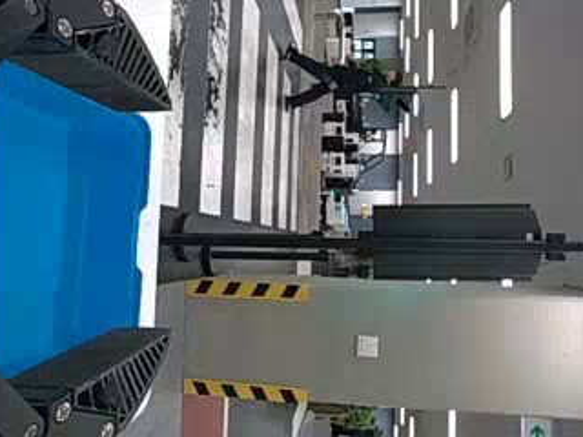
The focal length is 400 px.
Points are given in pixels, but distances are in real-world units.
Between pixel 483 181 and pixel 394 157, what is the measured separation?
14.007 ft

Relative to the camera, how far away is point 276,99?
505.6 cm

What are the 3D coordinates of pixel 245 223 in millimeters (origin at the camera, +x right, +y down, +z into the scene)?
(-444, 45, 3888)

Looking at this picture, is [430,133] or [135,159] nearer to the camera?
[135,159]

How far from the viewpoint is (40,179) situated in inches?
18.30

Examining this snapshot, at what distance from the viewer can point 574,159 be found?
9.525 feet

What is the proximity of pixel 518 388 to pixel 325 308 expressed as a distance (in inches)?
47.74

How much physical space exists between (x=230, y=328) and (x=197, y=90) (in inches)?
63.19

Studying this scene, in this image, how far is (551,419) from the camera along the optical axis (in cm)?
297.2

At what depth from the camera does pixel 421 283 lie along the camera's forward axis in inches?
102.38

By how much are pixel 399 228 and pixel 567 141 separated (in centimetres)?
226.1

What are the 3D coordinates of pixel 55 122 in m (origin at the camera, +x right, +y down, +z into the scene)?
(-0.279, -0.114, 0.482)

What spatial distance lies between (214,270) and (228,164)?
3.008 ft

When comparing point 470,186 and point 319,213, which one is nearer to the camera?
point 470,186

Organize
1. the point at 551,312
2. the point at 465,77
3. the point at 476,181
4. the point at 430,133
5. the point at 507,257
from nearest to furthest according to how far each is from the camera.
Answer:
the point at 507,257, the point at 551,312, the point at 476,181, the point at 465,77, the point at 430,133

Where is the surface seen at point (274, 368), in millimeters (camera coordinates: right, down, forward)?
(-104, 938, 2473)

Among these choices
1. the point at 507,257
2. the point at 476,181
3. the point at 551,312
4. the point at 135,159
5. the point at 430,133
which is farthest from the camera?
the point at 430,133

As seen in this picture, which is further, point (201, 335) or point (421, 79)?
point (421, 79)

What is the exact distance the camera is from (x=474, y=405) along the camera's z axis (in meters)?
2.254

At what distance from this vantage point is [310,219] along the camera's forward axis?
26.582 ft

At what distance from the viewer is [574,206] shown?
288.3 cm

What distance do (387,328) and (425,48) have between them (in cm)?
779.0

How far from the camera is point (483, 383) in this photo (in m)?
2.252
